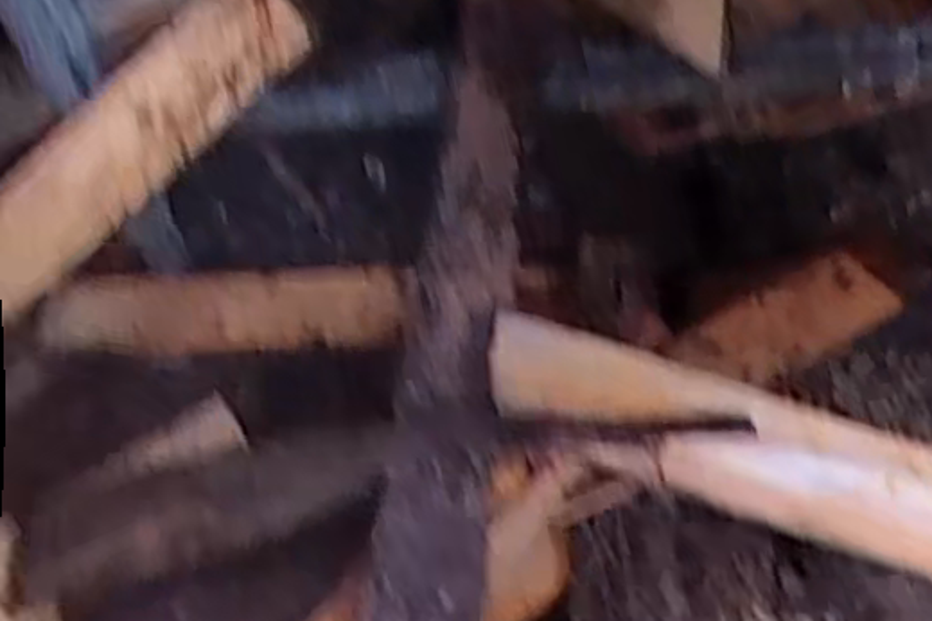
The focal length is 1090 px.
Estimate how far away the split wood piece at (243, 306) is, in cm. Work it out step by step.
Edges: (38, 320), (405, 303)
True span ≈ 27.8 cm
Span in pixels = √((405 - 38)² + (320 - 303)²) = 367 px
Distance from the camera = focal length × true span / span in pixels = 1090 × 27.8 / 367 = 82.6 cm
